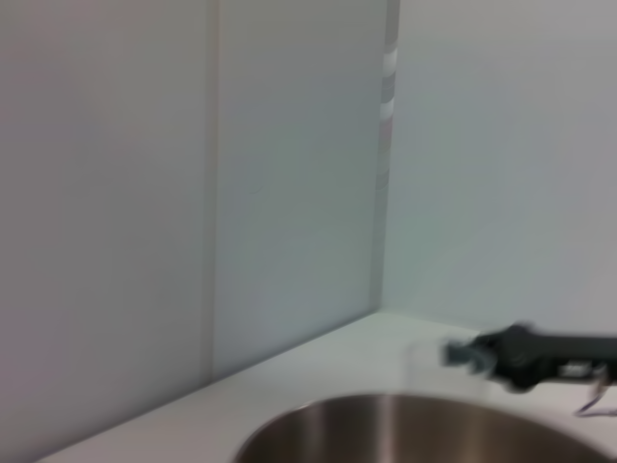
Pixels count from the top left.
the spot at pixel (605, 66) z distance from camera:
766 mm
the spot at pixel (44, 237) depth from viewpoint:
468 mm
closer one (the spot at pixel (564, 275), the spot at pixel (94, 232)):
the spot at pixel (94, 232)
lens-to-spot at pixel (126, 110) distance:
518 mm
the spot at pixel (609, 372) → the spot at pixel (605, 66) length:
472 mm
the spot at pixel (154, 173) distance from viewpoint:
550 mm
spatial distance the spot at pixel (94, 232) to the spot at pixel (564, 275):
626 mm
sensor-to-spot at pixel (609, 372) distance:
461 mm
